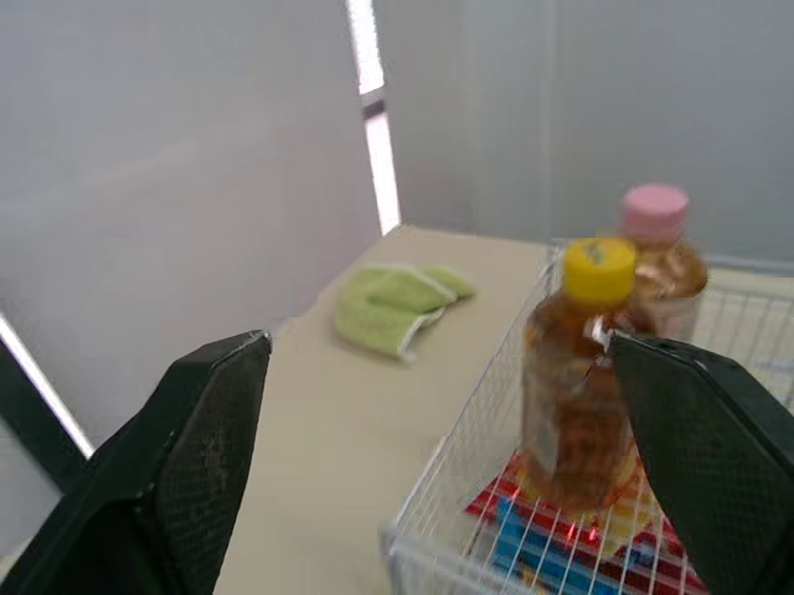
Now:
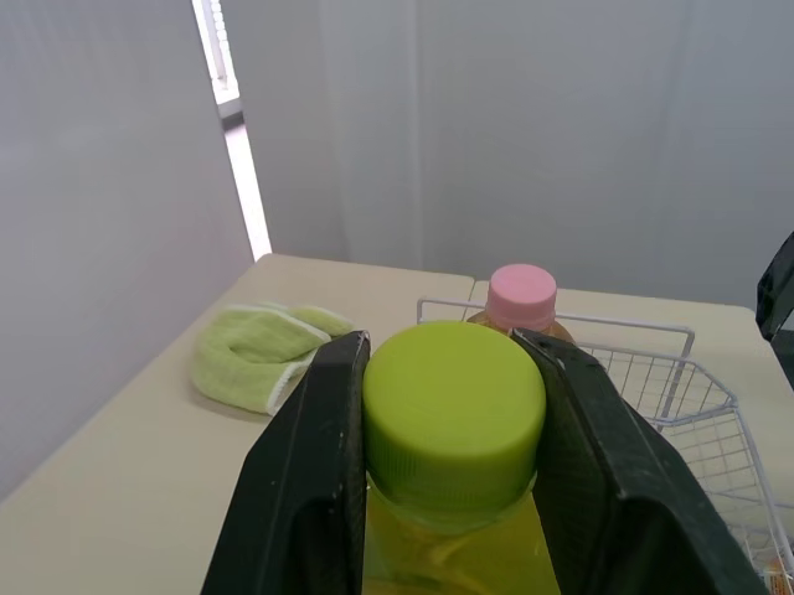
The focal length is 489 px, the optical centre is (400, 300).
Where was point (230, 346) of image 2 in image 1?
[367, 298]
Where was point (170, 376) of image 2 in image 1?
[314, 325]
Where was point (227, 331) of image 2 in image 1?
[365, 285]
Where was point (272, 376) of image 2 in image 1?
[404, 324]
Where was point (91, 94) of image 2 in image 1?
[261, 80]
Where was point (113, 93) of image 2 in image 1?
[278, 78]
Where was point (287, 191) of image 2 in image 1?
[417, 168]
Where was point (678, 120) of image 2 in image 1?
out of view
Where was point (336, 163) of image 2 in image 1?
[466, 139]
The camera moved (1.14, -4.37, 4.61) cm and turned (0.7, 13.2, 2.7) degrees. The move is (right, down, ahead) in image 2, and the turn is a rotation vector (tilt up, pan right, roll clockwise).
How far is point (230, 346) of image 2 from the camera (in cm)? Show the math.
Same point in image 1: (367, 298)
Lens distortion: small
Without the rotation = (367, 298) rotated by (-0.7, -13.2, -2.7) degrees = (250, 308)
Parallax in y = 308 - 346 = -38 px
Pixels from centre = 308 - 300 = 8 px
Depth = (focal length * move down - pixels from centre * move ahead) / parallax = (489 * (-4.37) - 8 * 4.61) / (-38) = (-2136.93 - 36.88) / (-38) = -2173.81 / (-38) = 57.2 cm
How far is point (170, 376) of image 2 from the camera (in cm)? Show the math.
Same point in image 1: (314, 325)
Lens distortion: small
Without the rotation = (314, 325) rotated by (-0.7, -13.2, -2.7) degrees = (192, 340)
Parallax in y = 340 - 376 = -36 px
Pixels from centre = 340 - 300 = 40 px
Depth = (focal length * move down - pixels from centre * move ahead) / parallax = (489 * (-4.37) - 40 * 4.61) / (-36) = (-2136.93 - 184.4) / (-36) = -2321.33 / (-36) = 64.5 cm
